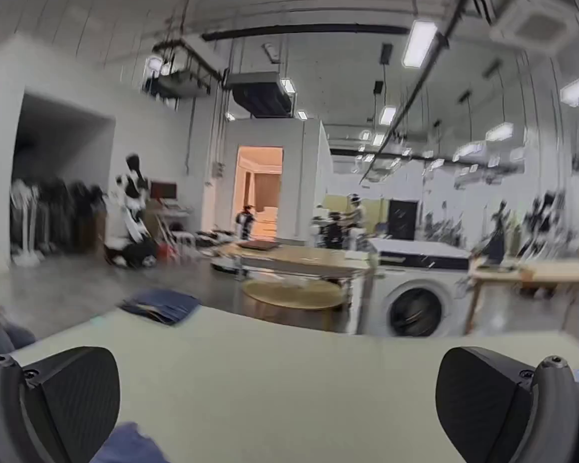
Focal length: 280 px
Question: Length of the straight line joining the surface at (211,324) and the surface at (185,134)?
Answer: 6.21 meters

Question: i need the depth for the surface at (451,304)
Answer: 1.52 meters

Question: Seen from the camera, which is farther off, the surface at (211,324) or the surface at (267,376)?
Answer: The surface at (211,324)

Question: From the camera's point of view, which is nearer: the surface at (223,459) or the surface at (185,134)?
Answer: The surface at (223,459)

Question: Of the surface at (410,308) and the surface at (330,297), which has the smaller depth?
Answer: The surface at (410,308)

